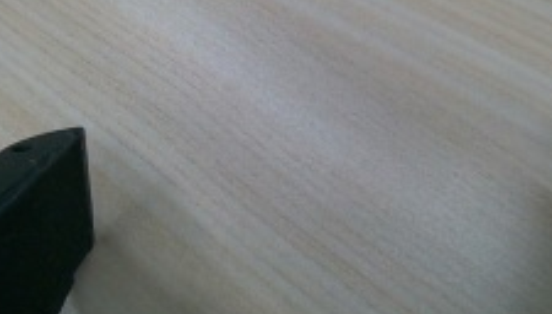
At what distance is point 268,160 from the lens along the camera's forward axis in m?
0.108

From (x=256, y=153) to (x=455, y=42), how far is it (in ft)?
0.170

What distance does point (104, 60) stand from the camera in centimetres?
11.7

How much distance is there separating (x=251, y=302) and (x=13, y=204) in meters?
0.049

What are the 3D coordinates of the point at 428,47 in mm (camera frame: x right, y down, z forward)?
(34, -25, 118)

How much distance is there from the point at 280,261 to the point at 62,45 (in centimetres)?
6.8

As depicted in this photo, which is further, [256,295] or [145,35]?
[145,35]

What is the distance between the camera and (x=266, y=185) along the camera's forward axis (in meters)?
0.107

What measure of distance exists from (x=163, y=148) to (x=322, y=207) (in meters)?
0.034

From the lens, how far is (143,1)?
0.123 m

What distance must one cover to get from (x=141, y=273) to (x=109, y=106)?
36 millimetres

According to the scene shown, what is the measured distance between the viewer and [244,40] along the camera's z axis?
4.69 inches

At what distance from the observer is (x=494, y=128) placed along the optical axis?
0.363 ft

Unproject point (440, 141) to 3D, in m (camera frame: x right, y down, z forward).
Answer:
(0.034, -0.003, 0.110)

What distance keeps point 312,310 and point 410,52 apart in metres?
0.059

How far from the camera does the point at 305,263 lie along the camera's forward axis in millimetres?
101

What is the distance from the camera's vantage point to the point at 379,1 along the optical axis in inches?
4.84

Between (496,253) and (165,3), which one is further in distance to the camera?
(165,3)

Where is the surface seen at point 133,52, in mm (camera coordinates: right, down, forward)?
(-32, -23, 118)

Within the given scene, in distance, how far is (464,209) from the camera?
0.105 metres
